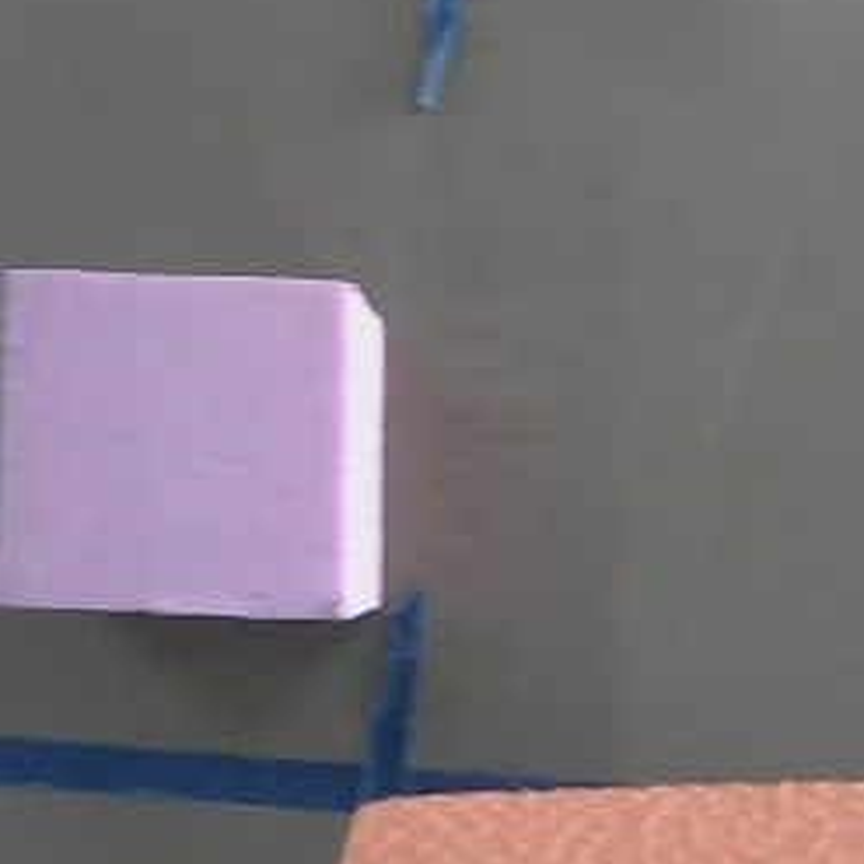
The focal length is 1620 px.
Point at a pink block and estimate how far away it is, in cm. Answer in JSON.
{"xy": [187, 421], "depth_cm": 29.0}
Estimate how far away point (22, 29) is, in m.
0.364
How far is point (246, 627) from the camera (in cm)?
34.1
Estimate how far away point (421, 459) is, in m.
0.349
